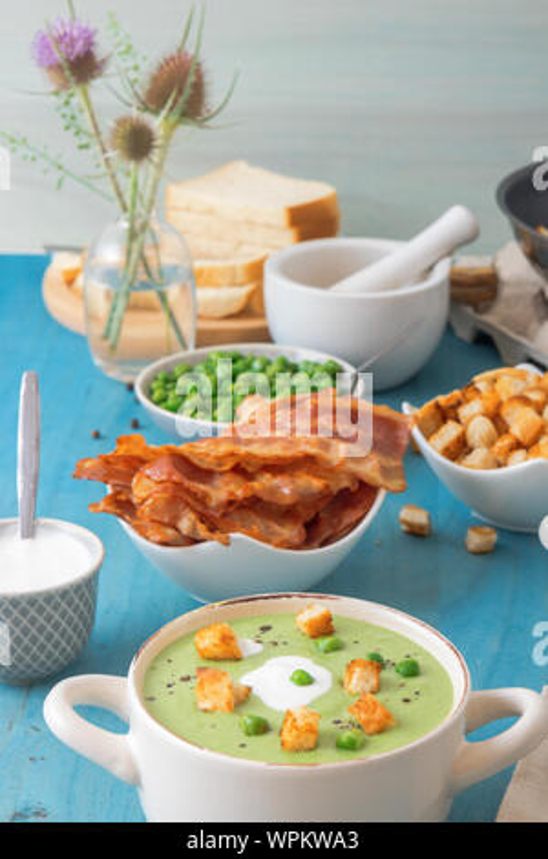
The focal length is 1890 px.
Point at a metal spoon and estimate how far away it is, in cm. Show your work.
Pixel: (28, 454)
Endpoints: (26, 538), (30, 371)
Span in pixels = sqrt((30 - 26)^2 + (538 - 371)^2) = 167 px
Actual span: about 7.5 cm
Distance from the camera = focal length * actual span / span in pixels = 1890 * 7.5 / 167 = 84.9 cm
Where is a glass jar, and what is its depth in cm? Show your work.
Pixel: (137, 296)
Endpoints: (130, 381), (145, 222)
Span in pixels = sqrt((145 - 130)^2 + (381 - 222)^2) = 160 px
Actual span: about 9.5 cm
Distance from the camera = focal length * actual span / span in pixels = 1890 * 9.5 / 160 = 112.2 cm
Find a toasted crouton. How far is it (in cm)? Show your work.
Pixel: (218, 691)
Endpoints: (196, 682), (243, 700)
Span in pixels = sqrt((243 - 196)^2 + (700 - 682)^2) = 50 px
Actual span: about 1.9 cm
Distance from the camera = focal length * actual span / span in pixels = 1890 * 1.9 / 50 = 71.8 cm
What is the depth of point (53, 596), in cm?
80.2
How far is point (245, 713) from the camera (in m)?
0.712
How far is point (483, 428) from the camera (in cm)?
93.4
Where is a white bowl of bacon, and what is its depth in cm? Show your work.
Pixel: (258, 494)
Endpoints: (94, 509), (400, 461)
Span in pixels = sqrt((400 - 94)^2 + (509 - 461)^2) = 310 px
Actual span: about 14.0 cm
Distance from the camera = focal length * actual span / span in pixels = 1890 * 14.0 / 310 = 85.4 cm
